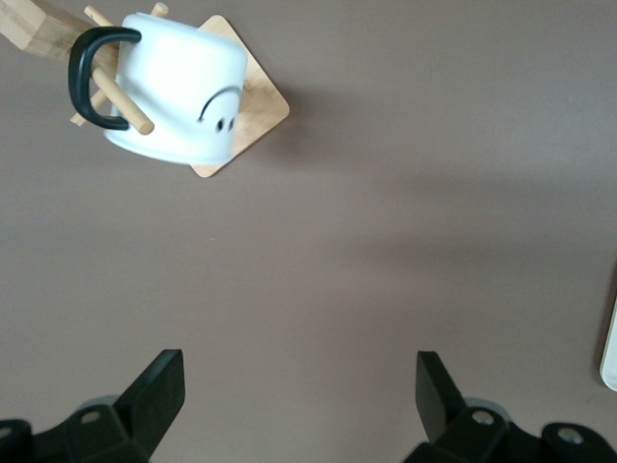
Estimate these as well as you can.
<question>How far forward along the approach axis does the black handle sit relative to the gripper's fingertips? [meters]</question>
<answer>0.072</answer>
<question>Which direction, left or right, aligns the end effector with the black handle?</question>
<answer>left</answer>
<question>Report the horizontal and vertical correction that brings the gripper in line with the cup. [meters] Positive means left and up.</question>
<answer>[0.082, 0.151]</answer>
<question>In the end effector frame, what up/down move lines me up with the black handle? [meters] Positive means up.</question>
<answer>0.159</answer>
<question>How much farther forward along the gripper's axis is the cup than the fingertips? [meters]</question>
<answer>0.100</answer>
